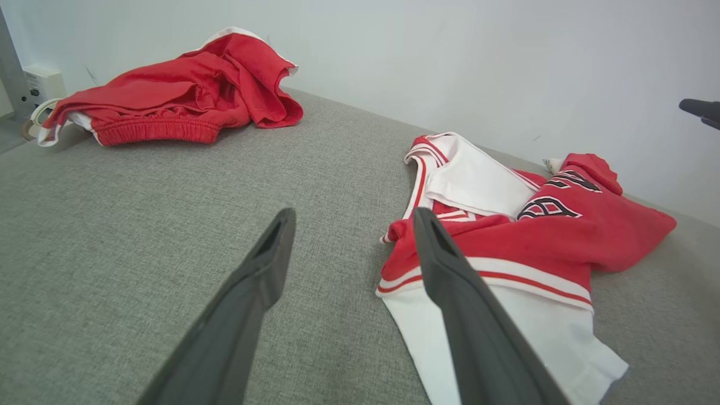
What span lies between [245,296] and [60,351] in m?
0.133

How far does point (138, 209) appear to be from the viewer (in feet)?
0.613

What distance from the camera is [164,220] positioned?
18.5 centimetres

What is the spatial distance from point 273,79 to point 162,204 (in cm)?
16.7

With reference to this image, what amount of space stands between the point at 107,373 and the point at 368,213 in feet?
0.568

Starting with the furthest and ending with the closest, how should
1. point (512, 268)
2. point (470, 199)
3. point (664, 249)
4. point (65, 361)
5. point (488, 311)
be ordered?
1. point (664, 249)
2. point (470, 199)
3. point (512, 268)
4. point (65, 361)
5. point (488, 311)

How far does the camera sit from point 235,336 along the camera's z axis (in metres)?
0.066

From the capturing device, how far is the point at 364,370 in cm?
15.5

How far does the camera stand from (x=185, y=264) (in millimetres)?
169

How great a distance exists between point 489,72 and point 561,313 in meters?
0.464

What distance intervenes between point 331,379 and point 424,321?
6.1cm

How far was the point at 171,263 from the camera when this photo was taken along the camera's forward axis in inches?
6.60

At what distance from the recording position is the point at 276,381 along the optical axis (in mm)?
142

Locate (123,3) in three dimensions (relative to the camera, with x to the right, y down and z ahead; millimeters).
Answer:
(-465, -392, 524)

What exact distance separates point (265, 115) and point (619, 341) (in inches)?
13.27

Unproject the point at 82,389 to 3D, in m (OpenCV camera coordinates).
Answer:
(-0.121, 0.083, 0.122)

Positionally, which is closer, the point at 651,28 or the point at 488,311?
the point at 488,311

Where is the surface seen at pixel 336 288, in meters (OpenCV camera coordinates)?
(-0.014, 0.052, 0.180)

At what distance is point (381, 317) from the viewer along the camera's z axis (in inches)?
6.88

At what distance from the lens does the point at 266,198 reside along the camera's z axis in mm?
218

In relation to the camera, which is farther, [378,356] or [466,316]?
[378,356]

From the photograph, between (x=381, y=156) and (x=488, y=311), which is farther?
(x=381, y=156)

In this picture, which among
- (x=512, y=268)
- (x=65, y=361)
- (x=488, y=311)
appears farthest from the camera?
(x=512, y=268)
